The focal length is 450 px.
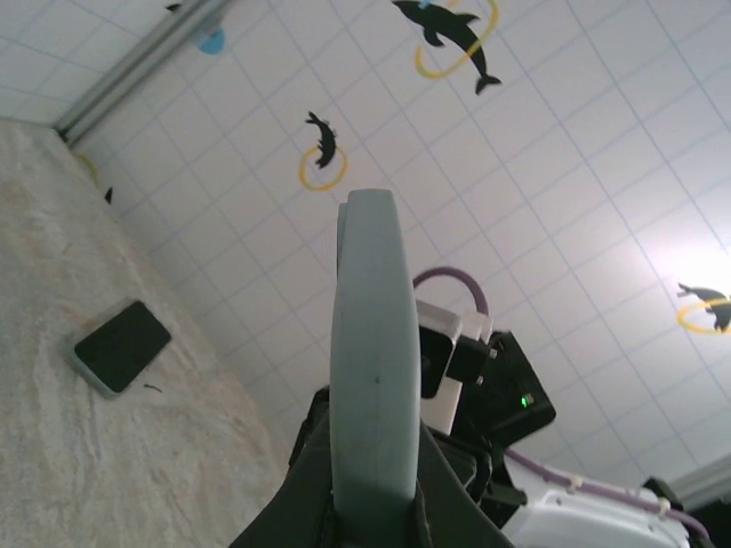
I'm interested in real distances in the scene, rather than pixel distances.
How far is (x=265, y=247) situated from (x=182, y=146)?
20.8 cm

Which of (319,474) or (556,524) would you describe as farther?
(556,524)

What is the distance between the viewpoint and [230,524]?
52.1cm

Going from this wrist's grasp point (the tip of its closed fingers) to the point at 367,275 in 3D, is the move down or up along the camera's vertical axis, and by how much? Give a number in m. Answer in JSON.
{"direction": "up", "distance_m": 0.033}

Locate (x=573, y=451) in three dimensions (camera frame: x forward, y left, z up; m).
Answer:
(0.734, -0.347, -0.290)

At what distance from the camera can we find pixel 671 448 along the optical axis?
28.10 inches

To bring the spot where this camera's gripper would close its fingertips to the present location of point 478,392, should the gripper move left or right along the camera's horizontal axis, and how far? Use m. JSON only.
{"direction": "right", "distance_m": 0.074}

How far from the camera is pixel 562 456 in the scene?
73.8 cm

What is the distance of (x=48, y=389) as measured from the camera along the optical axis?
0.43 meters

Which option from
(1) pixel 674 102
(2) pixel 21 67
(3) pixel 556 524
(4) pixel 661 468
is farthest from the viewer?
(4) pixel 661 468

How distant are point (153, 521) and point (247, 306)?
0.37m

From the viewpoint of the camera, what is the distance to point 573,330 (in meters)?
0.70

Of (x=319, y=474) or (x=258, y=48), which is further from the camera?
(x=258, y=48)

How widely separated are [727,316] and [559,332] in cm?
24.4

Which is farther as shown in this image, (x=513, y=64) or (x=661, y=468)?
(x=661, y=468)

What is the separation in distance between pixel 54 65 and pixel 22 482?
1.735 ft

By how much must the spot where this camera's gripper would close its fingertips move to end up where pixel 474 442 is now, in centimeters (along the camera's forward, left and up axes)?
(20.5, -7.3, -7.9)

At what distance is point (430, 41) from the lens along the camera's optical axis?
0.64 metres

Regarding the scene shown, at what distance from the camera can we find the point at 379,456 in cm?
6.2

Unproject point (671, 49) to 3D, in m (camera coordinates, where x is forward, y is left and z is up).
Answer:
(0.607, -0.421, 0.311)

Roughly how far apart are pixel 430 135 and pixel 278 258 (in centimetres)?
30.7

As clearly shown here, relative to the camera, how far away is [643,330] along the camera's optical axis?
684 mm

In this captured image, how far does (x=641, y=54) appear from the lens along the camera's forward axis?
0.61 m

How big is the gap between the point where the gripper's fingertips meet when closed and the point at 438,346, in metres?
0.13

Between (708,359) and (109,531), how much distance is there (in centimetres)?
81.8

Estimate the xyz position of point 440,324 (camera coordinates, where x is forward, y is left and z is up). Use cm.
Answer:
(22.1, -3.7, -2.4)

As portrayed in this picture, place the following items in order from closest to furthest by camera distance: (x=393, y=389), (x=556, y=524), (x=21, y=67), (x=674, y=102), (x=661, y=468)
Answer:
(x=393, y=389) → (x=556, y=524) → (x=21, y=67) → (x=674, y=102) → (x=661, y=468)
